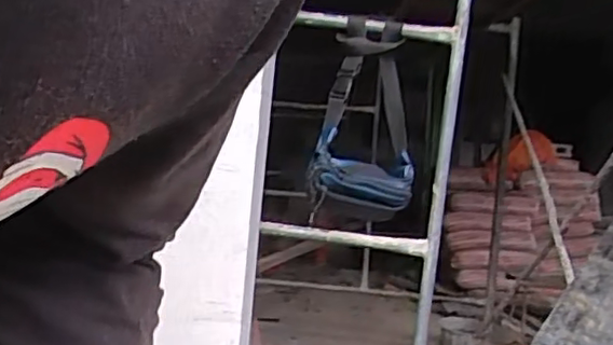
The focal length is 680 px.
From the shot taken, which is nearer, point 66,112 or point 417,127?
point 66,112

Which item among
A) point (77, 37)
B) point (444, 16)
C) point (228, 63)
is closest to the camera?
point (77, 37)

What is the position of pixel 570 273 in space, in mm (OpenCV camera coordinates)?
(849, 325, 2213)

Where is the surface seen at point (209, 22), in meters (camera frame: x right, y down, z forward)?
(-0.033, -0.051, 0.233)

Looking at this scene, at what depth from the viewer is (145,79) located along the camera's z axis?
0.224m

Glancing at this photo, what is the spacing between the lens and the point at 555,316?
6.300 ft

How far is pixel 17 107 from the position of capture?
196 mm

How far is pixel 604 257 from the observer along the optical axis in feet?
7.775

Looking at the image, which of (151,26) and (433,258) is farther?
(433,258)

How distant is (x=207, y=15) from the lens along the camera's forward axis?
23.1cm

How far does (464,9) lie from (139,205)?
3.938ft

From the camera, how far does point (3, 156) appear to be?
0.198m

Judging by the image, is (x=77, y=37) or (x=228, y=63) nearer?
(x=77, y=37)

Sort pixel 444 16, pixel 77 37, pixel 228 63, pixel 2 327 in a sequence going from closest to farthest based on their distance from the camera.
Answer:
1. pixel 77 37
2. pixel 228 63
3. pixel 2 327
4. pixel 444 16

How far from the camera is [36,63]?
19.6 centimetres

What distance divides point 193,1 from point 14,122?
0.069 meters

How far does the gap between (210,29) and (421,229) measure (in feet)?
3.986

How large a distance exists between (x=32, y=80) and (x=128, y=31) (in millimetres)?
33

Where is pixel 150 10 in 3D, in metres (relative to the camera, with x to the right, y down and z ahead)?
(-0.049, -0.051, 0.216)

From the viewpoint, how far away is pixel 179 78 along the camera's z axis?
23.7 centimetres

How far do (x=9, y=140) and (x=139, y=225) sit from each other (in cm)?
13.9

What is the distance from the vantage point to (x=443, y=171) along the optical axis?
4.517ft

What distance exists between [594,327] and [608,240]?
2.637ft
